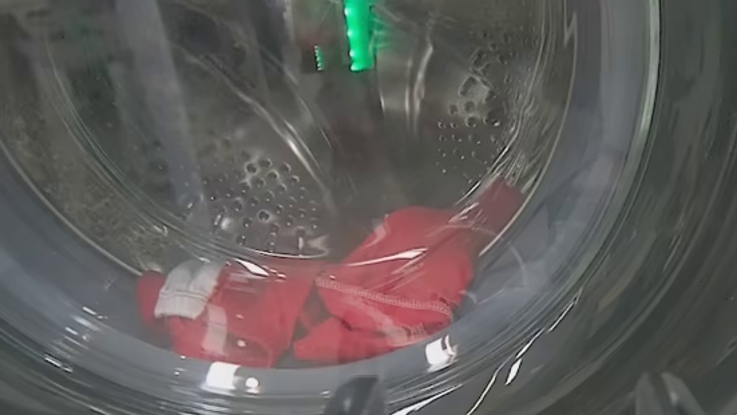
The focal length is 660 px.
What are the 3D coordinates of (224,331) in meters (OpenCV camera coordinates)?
(-0.073, 0.065, 0.353)

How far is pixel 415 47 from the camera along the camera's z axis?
32.8 cm

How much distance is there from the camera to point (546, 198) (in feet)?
1.062

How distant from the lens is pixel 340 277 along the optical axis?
1.239ft

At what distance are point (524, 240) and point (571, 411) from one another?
0.303 feet

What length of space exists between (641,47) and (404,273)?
6.77 inches

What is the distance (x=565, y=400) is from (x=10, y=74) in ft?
0.983

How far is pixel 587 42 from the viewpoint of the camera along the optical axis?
0.284m

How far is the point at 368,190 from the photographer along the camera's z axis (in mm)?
368

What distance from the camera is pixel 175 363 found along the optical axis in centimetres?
33.5

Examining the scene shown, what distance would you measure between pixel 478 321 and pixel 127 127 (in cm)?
20.0

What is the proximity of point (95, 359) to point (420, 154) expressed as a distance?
0.184 meters

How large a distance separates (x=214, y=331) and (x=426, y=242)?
11.9 centimetres

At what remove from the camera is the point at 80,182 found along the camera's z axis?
0.369 m

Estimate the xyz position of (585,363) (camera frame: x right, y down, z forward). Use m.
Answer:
(0.102, 0.074, 0.291)

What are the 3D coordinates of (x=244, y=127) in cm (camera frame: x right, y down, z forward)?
(-6.1, -3.9, 35.9)

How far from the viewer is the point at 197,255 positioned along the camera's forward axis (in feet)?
1.250

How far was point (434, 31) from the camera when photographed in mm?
322
